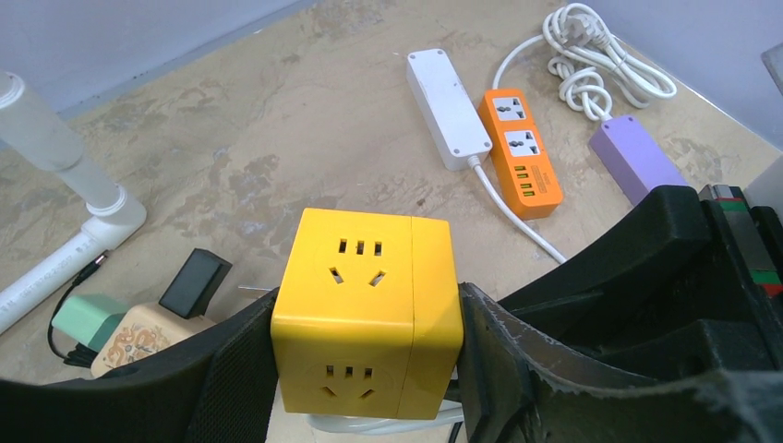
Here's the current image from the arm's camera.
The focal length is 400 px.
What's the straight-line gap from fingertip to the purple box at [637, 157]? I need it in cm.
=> 41.8 centimeters
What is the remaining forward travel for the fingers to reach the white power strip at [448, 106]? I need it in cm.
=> 32.0 centimeters
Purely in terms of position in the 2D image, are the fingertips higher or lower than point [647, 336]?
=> higher
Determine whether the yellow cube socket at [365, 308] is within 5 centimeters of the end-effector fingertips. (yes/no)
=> yes
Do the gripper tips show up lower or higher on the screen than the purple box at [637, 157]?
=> lower
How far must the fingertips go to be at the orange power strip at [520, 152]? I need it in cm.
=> 33.3 centimeters
